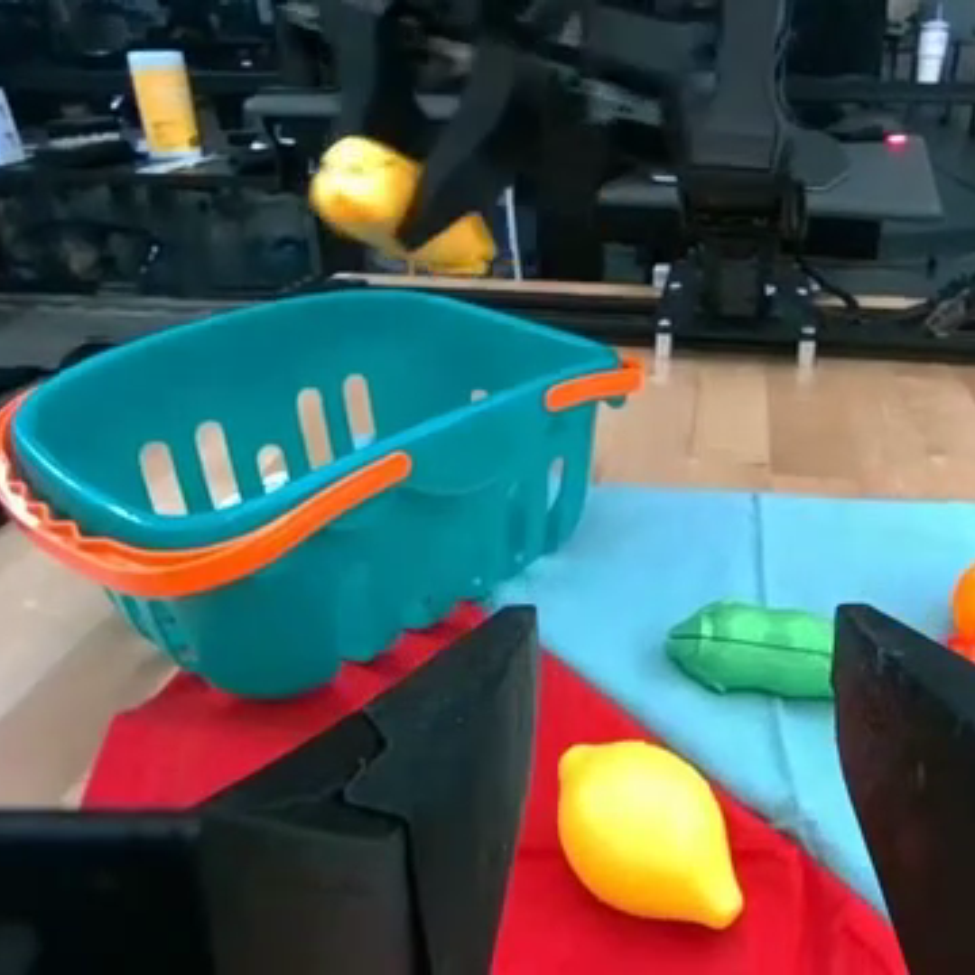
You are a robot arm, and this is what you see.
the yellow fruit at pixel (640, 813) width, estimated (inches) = 1.8
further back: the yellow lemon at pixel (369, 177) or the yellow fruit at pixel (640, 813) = yellow lemon
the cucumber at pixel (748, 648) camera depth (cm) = 31.7
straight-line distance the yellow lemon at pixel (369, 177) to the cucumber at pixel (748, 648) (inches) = 8.4
